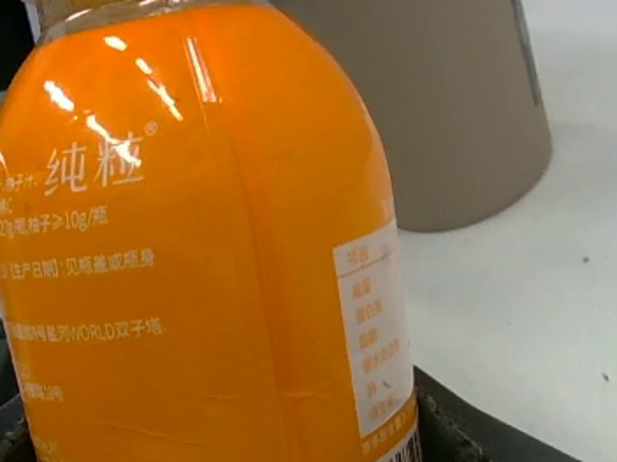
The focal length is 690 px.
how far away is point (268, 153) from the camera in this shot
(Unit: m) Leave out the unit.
0.081
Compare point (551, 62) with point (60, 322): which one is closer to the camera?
point (60, 322)
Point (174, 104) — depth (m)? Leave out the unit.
0.080
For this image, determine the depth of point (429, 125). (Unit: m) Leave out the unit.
0.503
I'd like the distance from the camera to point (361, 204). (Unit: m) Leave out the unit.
0.090
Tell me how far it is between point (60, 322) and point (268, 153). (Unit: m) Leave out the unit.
0.032
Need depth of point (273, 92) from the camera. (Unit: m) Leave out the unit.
0.085
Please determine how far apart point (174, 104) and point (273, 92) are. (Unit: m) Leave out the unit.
0.012
